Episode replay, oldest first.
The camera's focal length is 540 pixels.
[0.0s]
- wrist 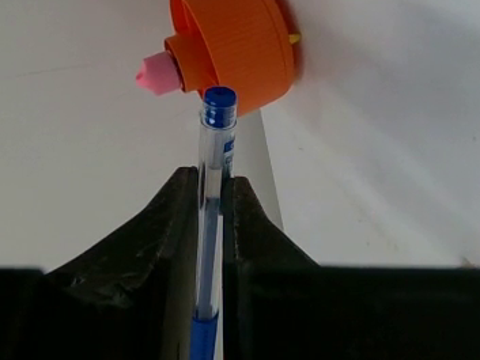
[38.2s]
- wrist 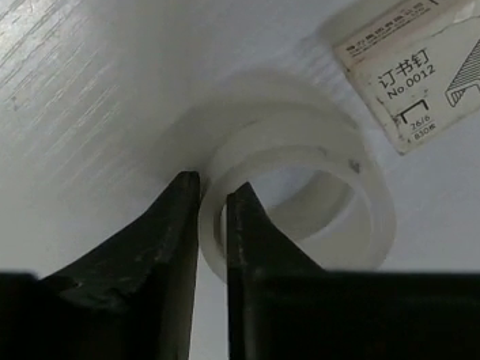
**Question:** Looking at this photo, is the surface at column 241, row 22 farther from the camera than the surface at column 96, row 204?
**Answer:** No.

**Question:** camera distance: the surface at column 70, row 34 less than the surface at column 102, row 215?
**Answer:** Yes.

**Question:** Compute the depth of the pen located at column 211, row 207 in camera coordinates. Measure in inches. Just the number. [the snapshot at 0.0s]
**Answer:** 5.8

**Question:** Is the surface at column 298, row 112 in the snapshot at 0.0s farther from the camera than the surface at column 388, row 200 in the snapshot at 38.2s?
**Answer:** Yes.

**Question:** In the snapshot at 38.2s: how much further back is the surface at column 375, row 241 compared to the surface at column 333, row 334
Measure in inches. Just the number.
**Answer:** 5.0

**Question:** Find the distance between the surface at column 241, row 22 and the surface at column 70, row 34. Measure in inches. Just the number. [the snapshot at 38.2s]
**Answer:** 1.6

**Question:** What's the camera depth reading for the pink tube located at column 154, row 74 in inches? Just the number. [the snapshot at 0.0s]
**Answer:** 21.0

